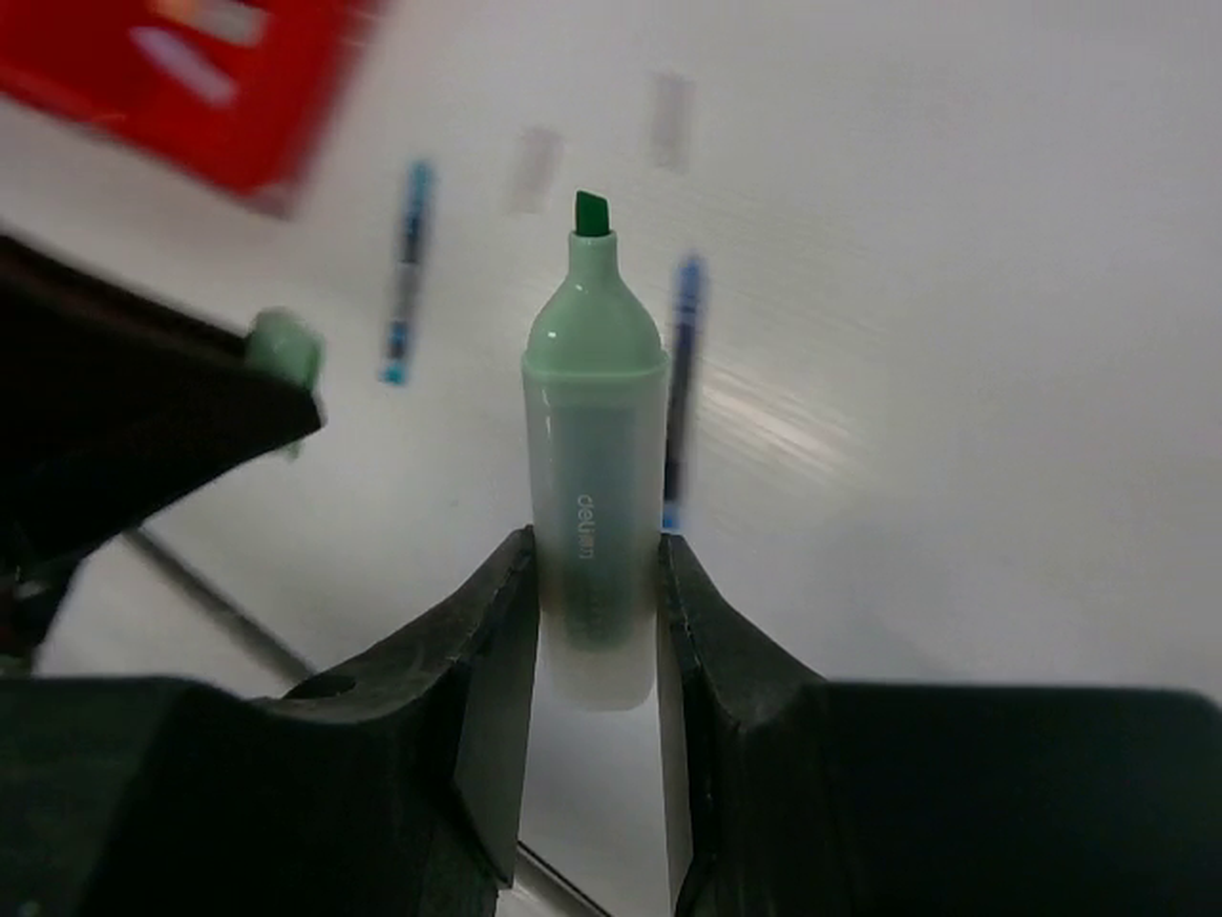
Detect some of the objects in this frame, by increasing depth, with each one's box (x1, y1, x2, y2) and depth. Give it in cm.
blue pen: [663, 254, 706, 533]; 31.9 cm
red plastic box: [0, 0, 380, 212]; 37.8 cm
blue pen: [382, 160, 433, 386]; 38.1 cm

